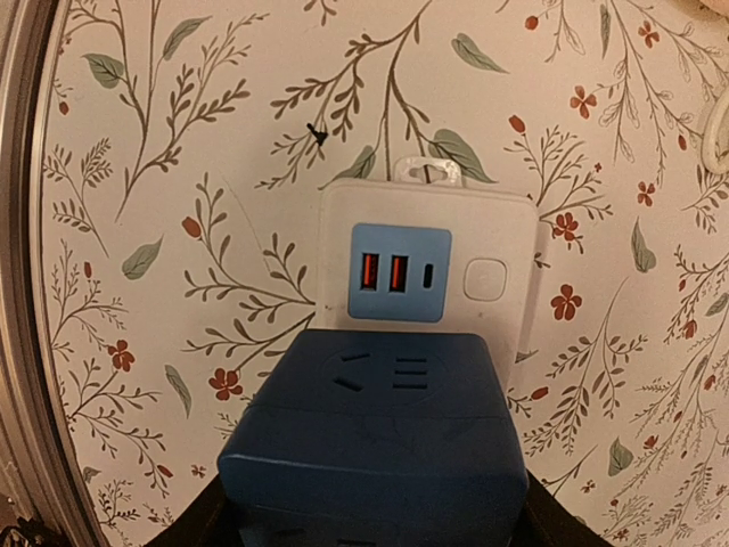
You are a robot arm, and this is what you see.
Question: Answer this for the image: the spot at pixel (141,377) closer to the camera than the white power strip located at (501,228)? True or false?
Answer: False

Question: For the spot at pixel (106,80) and the spot at pixel (365,396), which is farther from the camera?
Answer: The spot at pixel (106,80)

Question: If you stretched a string from the white power strip located at (501,228) straight to the spot at pixel (114,78), how long would it be?
Answer: About 7.4 in

